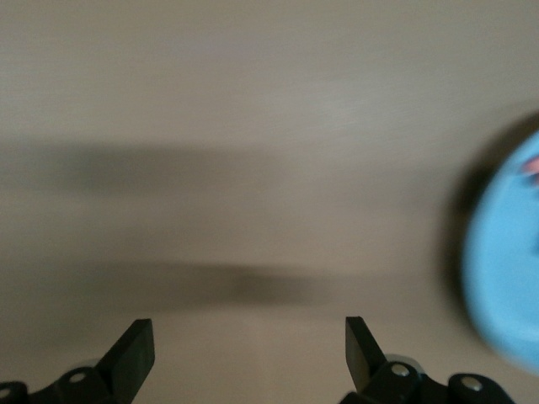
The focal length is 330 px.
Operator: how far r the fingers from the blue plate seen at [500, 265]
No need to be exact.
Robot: 0.18 m
